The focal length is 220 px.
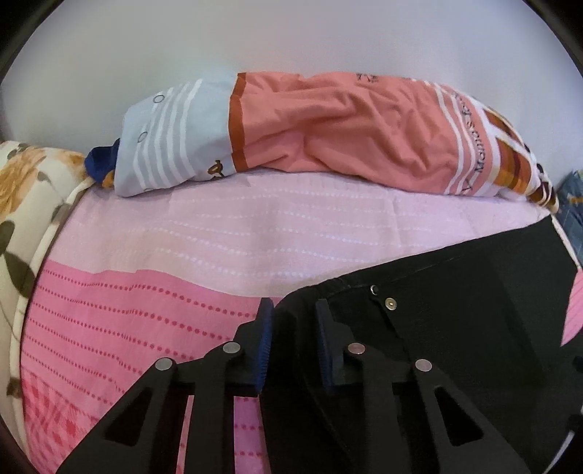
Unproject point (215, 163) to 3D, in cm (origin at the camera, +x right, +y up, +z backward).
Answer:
(-8.0, 8.7, -21.4)

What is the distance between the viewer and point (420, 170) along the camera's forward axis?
23.2cm

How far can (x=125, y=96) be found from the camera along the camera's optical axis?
0.249 meters

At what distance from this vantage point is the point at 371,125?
0.680ft

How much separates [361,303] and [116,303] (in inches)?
7.27

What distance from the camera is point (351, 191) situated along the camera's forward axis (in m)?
0.234

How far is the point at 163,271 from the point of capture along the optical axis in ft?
0.505

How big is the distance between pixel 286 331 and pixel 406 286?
0.332 feet

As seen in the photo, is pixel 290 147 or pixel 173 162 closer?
pixel 173 162

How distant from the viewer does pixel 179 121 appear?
7.47 inches

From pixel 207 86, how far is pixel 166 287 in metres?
0.255

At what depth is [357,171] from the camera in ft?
0.793

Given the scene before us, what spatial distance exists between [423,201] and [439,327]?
16.4 cm

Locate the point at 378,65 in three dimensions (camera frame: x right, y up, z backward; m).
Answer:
(0.140, 0.293, -0.254)

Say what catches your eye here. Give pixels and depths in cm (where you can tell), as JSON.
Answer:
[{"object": "long pillow", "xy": [328, 134], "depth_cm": 22.5}, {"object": "floral cushion", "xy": [22, 189]}, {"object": "pink bed sheet", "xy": [145, 310], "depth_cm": 12.8}]

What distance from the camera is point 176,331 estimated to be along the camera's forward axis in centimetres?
12.7

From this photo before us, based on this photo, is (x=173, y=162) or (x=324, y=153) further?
(x=324, y=153)
